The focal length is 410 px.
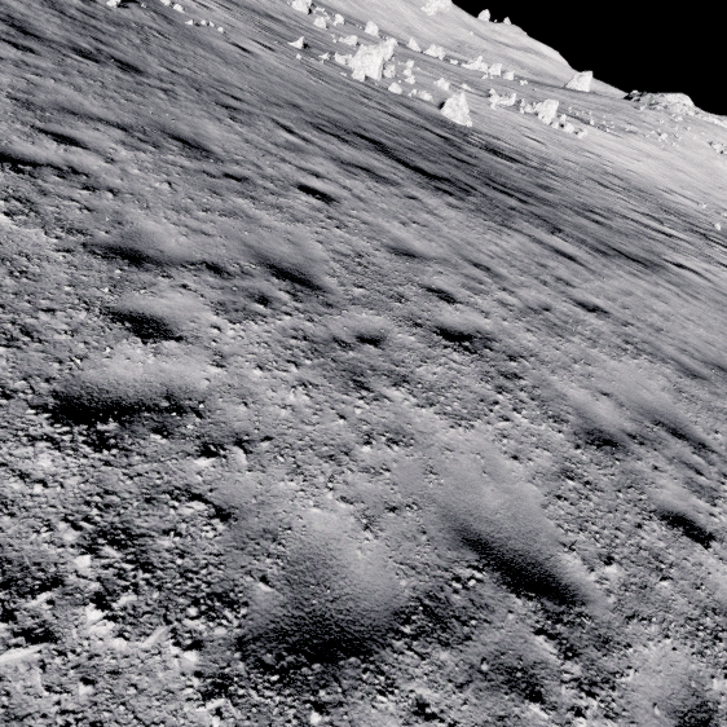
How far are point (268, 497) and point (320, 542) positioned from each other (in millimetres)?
490

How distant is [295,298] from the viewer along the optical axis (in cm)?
497

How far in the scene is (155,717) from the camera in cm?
205

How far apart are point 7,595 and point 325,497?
5.96 feet

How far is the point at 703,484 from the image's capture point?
16.3ft

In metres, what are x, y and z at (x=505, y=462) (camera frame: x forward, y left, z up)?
(4.09, -1.42, -0.99)

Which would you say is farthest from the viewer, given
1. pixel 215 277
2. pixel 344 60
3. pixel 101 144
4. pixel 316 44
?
pixel 316 44

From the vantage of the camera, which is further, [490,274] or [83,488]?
[490,274]

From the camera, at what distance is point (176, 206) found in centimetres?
560

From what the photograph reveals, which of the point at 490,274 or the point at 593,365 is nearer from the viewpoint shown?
the point at 593,365

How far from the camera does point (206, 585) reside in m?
2.51

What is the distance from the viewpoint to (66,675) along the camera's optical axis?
2.06 metres

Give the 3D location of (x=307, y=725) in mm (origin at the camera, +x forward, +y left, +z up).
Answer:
(2192, 287, -1873)

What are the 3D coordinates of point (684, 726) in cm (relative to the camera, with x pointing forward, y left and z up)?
(278, -220, -248)

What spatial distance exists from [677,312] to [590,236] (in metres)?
4.11

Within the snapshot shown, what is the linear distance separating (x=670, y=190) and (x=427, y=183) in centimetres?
2660

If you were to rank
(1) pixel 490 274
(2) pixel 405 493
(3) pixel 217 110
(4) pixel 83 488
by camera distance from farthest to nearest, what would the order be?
(3) pixel 217 110 > (1) pixel 490 274 > (2) pixel 405 493 > (4) pixel 83 488

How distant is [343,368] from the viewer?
433cm

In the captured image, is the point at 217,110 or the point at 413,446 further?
the point at 217,110

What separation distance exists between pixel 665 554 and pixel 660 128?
185ft

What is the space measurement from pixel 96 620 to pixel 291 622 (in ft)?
3.35

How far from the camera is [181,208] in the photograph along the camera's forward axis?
560cm

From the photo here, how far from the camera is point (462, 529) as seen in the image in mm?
3360
